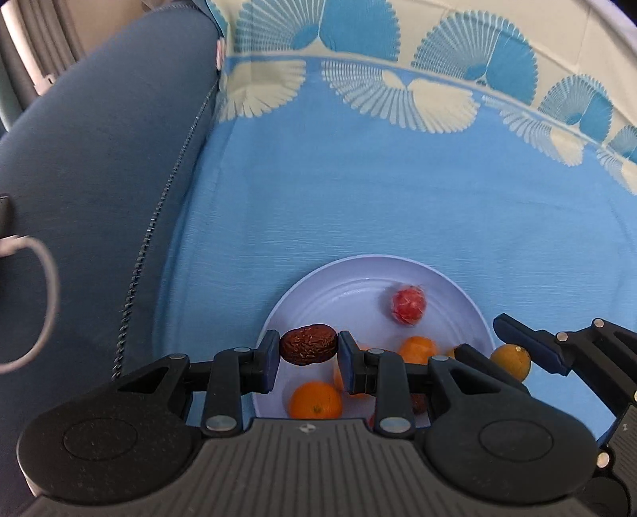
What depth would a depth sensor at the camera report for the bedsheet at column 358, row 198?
31.0 centimetres
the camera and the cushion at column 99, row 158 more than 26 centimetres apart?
no
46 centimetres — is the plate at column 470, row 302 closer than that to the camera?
yes
